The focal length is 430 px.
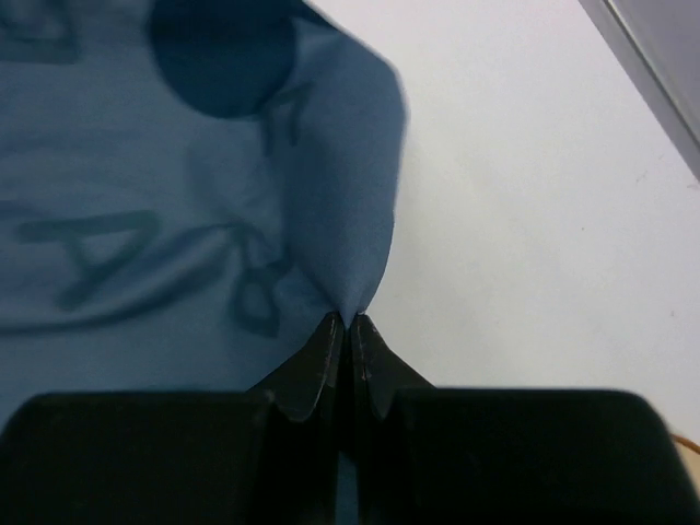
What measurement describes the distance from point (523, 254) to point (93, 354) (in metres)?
0.249

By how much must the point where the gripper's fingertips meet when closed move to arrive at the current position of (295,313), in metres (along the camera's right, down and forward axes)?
(-0.025, 0.006, 0.068)

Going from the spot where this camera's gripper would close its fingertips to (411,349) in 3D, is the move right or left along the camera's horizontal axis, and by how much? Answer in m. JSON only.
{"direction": "right", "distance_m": 0.038}

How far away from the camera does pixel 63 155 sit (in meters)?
0.201

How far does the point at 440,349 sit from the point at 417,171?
0.351 ft

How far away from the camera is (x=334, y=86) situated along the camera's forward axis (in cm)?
19.7

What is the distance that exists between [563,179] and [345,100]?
177 mm

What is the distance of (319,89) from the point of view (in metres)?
0.200

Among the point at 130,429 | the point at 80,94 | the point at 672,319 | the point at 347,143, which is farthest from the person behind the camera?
the point at 672,319

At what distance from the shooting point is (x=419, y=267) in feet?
0.835

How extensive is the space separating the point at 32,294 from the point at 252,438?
210mm

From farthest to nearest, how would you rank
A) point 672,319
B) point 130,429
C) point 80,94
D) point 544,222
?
point 672,319 → point 544,222 → point 80,94 → point 130,429

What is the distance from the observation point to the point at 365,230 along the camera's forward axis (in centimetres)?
17.1

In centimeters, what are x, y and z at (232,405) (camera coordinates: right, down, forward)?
(-0.9, 1.1, 3.3)

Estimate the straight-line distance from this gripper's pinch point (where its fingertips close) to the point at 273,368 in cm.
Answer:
8.4

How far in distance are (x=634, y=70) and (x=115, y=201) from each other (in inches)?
14.32

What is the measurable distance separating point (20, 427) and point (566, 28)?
1.203 feet

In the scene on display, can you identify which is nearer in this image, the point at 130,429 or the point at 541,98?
the point at 130,429

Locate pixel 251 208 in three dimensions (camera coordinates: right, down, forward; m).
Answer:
(-0.048, -0.027, 0.219)

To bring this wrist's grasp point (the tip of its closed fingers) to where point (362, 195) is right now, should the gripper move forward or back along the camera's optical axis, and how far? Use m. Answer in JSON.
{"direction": "forward", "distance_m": 0.026}

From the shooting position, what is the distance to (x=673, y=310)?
313 mm

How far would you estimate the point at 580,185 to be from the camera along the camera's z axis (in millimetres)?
293

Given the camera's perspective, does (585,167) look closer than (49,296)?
No

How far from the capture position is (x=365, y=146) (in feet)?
0.600

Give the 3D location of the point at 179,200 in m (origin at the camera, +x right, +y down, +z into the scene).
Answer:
(-0.082, -0.030, 0.213)

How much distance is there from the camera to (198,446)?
31 millimetres

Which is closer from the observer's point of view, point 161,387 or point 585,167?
point 161,387
